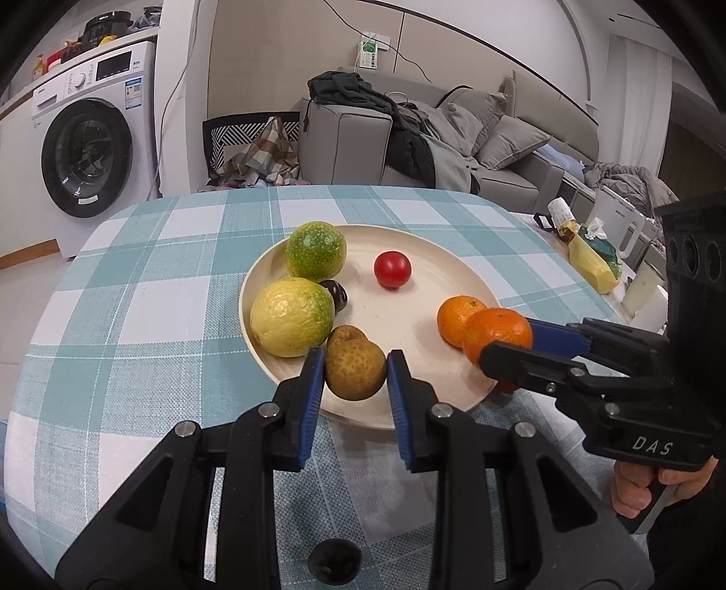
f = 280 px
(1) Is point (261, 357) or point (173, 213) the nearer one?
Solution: point (261, 357)
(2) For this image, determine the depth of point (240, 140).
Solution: about 114.5 cm
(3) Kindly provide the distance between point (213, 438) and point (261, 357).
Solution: about 7.4 cm
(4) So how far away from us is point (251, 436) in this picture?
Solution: about 6.5 cm
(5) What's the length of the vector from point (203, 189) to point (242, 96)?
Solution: about 49.6 cm
